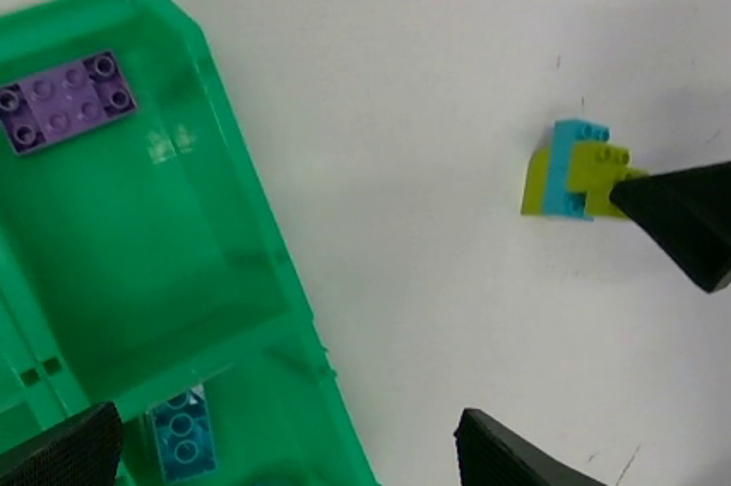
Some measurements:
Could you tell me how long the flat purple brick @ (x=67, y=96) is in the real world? About 62 mm.
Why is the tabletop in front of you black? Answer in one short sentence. The tabletop isn't black; it is a pale, whitish colour.
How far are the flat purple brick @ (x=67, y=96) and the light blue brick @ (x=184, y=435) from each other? 183 mm or so.
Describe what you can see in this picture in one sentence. A green compartmented tray holding a purple brick and a blue brick sits on a pale surface, with a small stack of blue and lime-green bricks to the right and dark gripper parts at the edges.
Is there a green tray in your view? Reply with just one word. Yes
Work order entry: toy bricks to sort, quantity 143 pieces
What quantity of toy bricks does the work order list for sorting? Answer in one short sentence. The work order lists 143 pieces.
